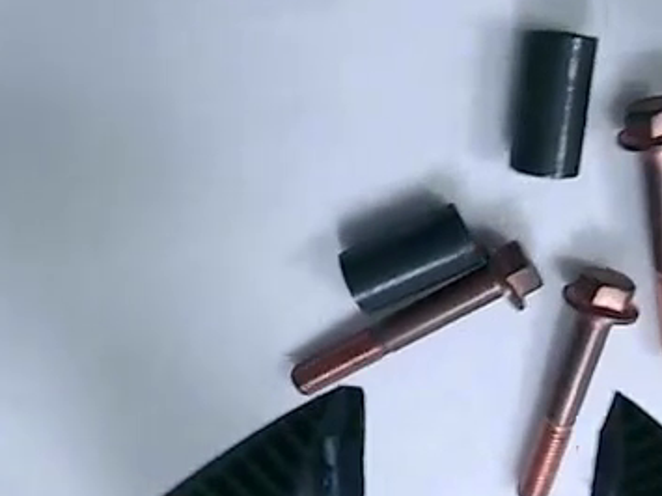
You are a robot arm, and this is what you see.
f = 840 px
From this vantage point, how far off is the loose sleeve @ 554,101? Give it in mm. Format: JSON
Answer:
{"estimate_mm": 190}
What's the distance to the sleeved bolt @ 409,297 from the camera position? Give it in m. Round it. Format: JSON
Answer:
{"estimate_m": 0.22}
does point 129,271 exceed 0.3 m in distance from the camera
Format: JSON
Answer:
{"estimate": false}
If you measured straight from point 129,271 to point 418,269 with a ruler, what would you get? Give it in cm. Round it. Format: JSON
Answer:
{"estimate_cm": 8}
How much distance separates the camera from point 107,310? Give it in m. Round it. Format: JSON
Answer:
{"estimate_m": 0.23}
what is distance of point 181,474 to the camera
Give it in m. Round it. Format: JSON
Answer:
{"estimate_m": 0.25}
